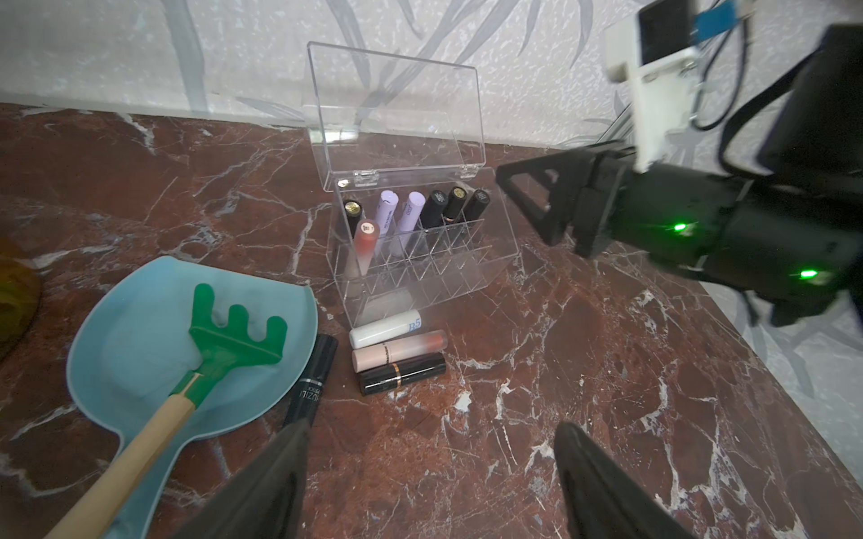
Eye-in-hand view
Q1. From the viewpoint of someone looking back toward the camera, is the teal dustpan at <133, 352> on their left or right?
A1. right

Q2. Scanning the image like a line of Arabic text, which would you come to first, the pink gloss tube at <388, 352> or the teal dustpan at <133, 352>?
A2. the pink gloss tube

